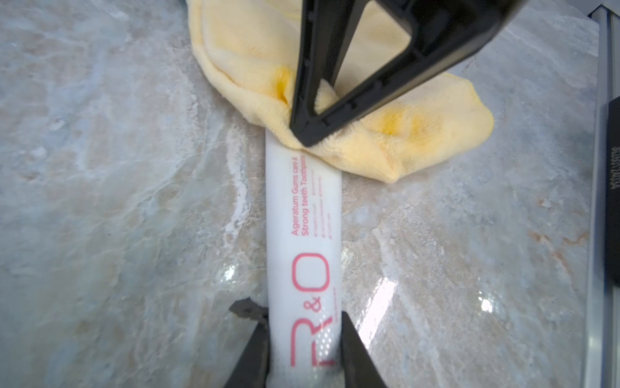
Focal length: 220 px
point x=380, y=135 depth from viewpoint:
12.1 centimeters
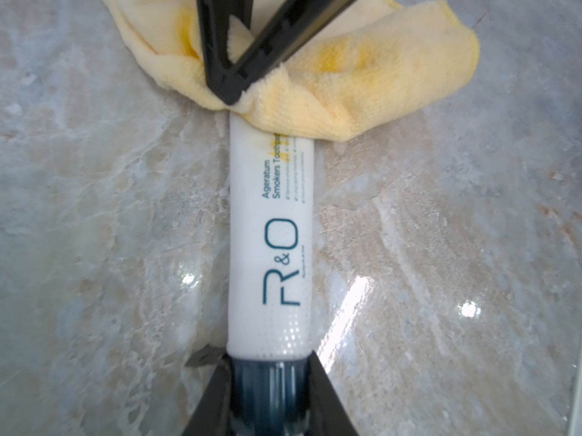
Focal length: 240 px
point x=246, y=176 depth from viewpoint:
10.2 centimeters
